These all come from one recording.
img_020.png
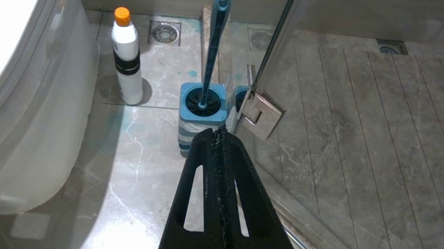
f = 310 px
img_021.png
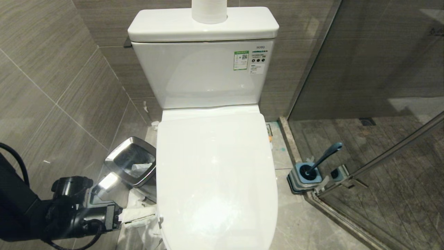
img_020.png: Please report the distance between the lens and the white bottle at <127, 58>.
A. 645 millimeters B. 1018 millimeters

A

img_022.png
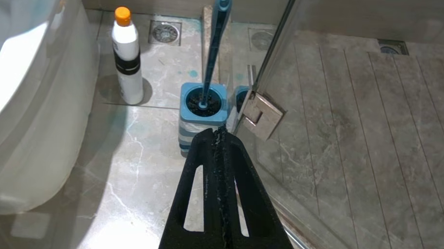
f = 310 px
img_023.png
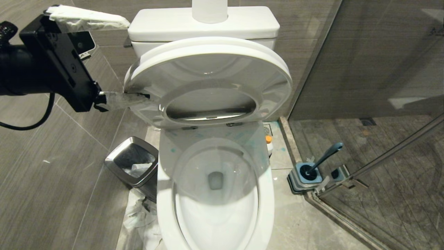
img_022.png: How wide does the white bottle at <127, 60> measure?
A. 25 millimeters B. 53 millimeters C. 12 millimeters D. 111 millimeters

B

